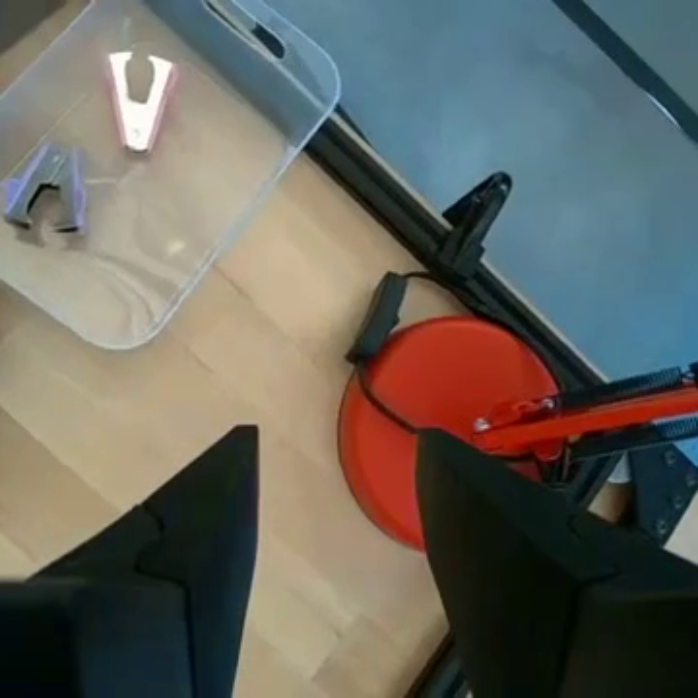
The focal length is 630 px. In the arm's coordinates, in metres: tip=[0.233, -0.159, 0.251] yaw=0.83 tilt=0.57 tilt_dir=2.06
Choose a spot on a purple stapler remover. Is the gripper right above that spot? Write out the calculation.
Purple stapler remover: at (47, 189)
Spot straight below the gripper: (204, 457)
Offset right in the image ≈ -0.095 m
Offset up in the image ≈ 0.151 m
Image right, in the arm's axes = (cos(yaw), sin(yaw)) = (cos(0.83), sin(0.83)) = (0.675, 0.738)
Image up, in the arm's axes = (-sin(yaw), cos(yaw)) = (-0.738, 0.675)
Move = offset right × image right + offset up × image up = -0.095 × (0.675, 0.738) + 0.151 × (-0.738, 0.675) = (-0.176, 0.032) m
Goal = tip + move = (0.233, -0.159) + (-0.176, 0.032) = (0.057, -0.127) m
Length of the move = √((-0.176)² + 0.032²) = 0.179 m
Lined up (within 0.02 m)? 0.179 ≥ 0.02, so no
